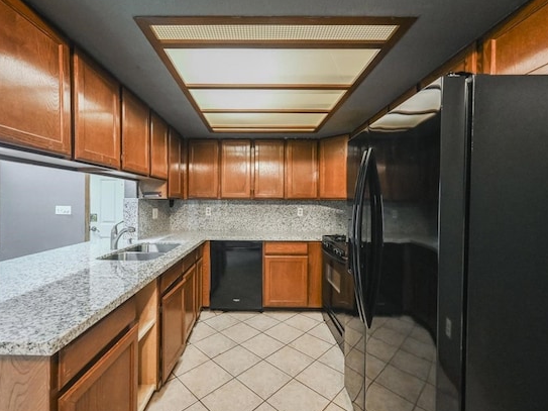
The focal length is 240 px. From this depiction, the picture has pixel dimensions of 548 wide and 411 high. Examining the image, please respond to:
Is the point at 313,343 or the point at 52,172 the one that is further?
the point at 52,172

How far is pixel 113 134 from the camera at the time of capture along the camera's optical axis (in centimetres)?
157

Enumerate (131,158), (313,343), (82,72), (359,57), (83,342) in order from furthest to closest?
(313,343) → (131,158) → (359,57) → (82,72) → (83,342)

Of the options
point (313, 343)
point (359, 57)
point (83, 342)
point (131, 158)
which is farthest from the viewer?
point (313, 343)

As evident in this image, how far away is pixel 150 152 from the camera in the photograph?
2.15 m

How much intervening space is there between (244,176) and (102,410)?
2.64m

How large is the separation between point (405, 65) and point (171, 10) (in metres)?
1.39

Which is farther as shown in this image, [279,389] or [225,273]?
[225,273]

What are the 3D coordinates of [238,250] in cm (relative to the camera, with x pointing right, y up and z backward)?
(-44, -54, -289)

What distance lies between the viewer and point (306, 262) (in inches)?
118

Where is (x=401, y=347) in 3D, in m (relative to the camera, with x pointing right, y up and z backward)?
(0.49, -0.56, -1.02)

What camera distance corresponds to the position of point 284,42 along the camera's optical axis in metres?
1.30

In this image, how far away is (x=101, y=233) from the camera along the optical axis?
3.66 meters

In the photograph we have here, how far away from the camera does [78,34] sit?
1.17m

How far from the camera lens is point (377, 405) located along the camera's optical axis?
120 cm

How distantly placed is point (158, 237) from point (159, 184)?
0.61m

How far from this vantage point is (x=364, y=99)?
2.10 metres

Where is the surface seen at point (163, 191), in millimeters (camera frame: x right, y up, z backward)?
(-1220, 156, -2591)

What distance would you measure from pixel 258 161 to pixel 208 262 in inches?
57.3

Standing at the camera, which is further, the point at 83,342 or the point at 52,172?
the point at 52,172

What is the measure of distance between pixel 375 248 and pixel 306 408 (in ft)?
3.97

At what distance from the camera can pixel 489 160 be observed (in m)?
0.81

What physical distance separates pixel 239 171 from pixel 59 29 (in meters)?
2.26
